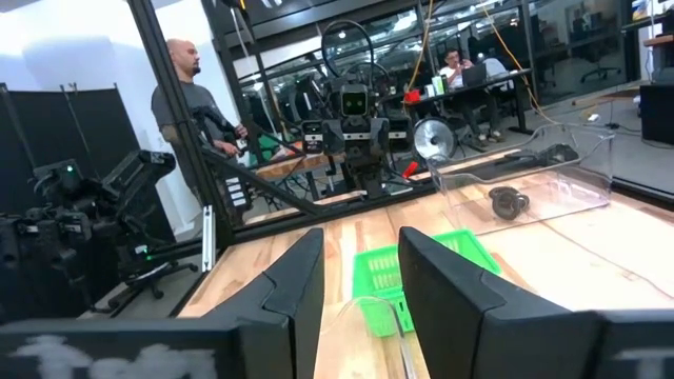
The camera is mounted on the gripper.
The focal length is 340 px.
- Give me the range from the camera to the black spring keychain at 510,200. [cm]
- 50.9 cm
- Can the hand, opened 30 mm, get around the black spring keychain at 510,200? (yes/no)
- no
